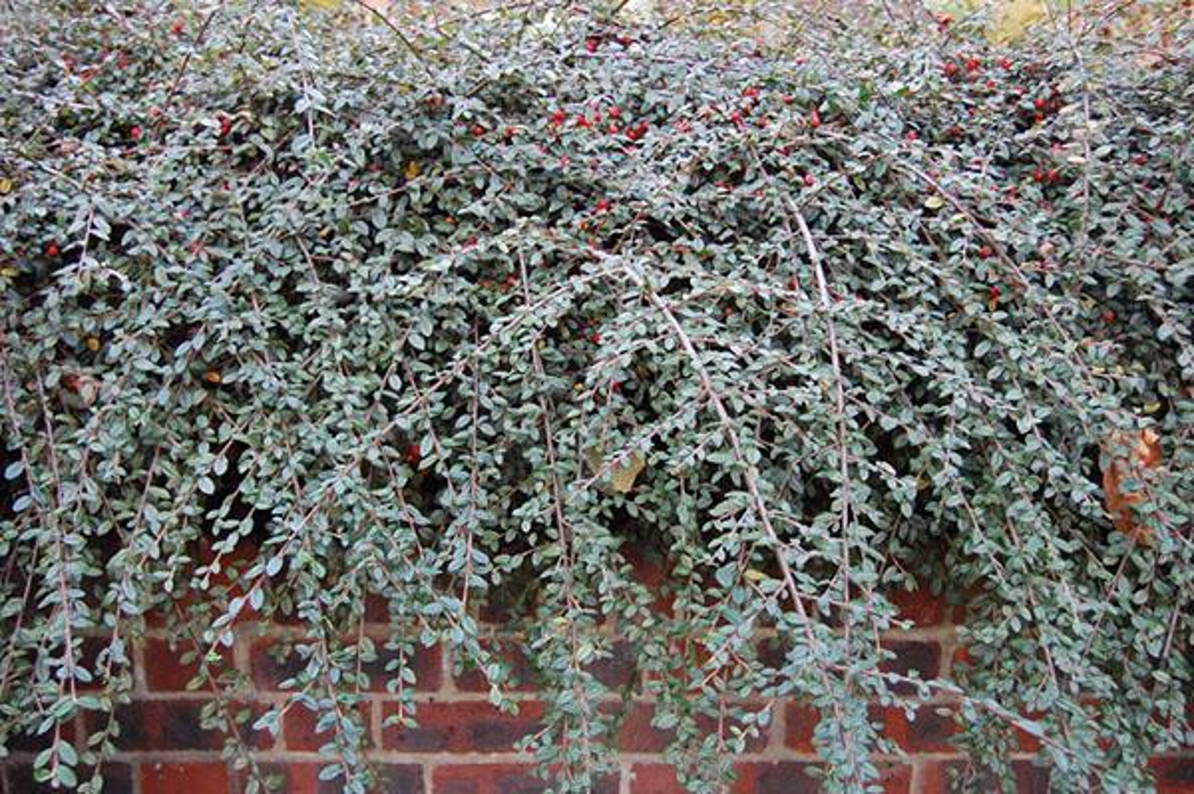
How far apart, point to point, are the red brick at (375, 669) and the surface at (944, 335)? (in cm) 73.3
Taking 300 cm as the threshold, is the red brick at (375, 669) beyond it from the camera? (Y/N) N
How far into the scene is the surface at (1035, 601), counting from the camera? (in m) 1.482
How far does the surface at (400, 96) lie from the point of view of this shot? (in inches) 66.4
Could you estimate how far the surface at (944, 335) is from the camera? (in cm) 156.5
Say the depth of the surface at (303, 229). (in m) 1.615
